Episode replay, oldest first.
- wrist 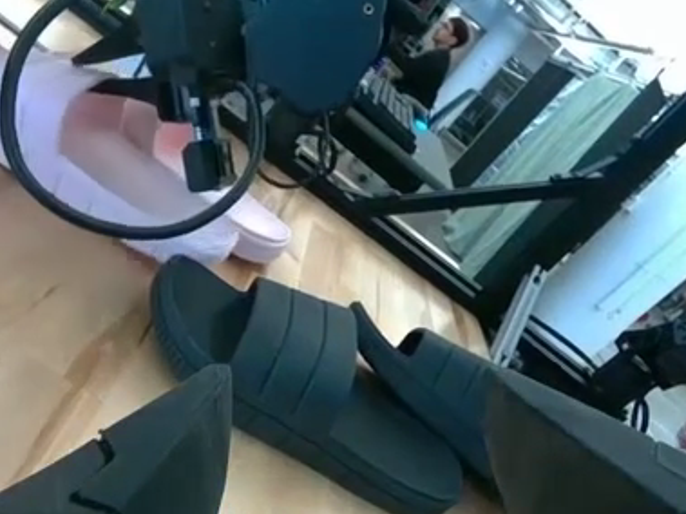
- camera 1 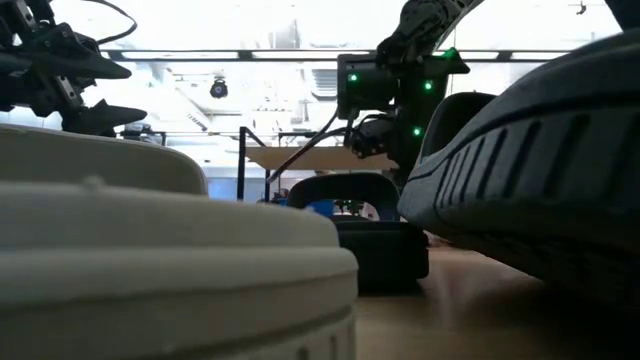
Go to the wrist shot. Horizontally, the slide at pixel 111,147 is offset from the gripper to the left.
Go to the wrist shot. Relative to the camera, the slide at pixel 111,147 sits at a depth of 428 millimeters.
